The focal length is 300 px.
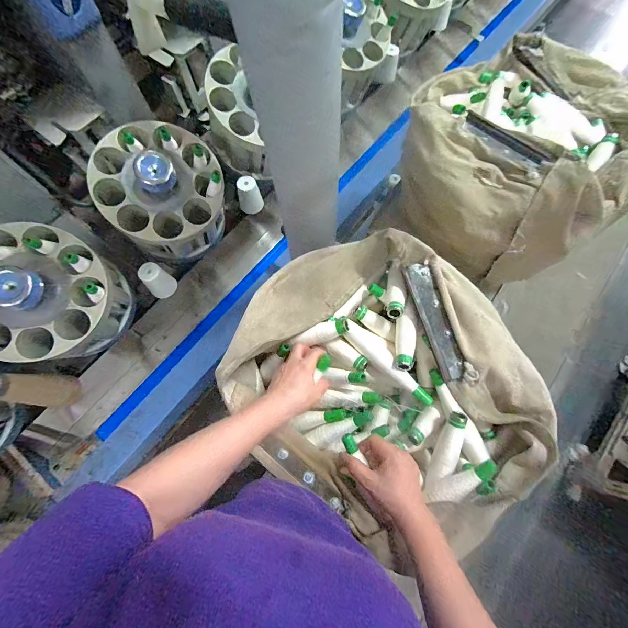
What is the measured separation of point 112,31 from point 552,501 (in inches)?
74.99

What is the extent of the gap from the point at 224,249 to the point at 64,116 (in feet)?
1.831

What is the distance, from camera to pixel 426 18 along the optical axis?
798 millimetres

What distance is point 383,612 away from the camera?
0.329 meters

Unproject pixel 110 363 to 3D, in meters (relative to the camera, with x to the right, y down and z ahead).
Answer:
(-0.655, 0.159, 0.973)

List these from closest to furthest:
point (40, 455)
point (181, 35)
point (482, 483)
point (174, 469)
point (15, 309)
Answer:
point (174, 469), point (482, 483), point (15, 309), point (181, 35), point (40, 455)

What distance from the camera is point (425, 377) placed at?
0.502m

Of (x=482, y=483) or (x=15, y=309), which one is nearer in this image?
(x=482, y=483)

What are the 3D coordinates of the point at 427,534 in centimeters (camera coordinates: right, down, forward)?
(13.7, 26.6, 36.5)

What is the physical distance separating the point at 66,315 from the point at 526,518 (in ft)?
4.928

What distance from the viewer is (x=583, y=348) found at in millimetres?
1259

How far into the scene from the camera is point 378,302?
56.8 centimetres

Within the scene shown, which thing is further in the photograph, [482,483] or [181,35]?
[181,35]

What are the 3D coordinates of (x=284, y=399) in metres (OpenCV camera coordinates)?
(-0.040, 0.118, 0.419)

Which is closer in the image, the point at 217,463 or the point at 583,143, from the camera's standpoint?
the point at 217,463

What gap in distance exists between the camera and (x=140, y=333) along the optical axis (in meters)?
1.019

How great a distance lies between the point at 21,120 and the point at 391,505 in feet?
3.168

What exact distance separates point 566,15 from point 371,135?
4.740 ft

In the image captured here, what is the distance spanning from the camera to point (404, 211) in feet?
2.483

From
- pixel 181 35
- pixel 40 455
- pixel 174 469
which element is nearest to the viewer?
pixel 174 469

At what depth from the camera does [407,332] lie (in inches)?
19.32

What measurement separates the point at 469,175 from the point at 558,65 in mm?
320

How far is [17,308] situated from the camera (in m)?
0.492
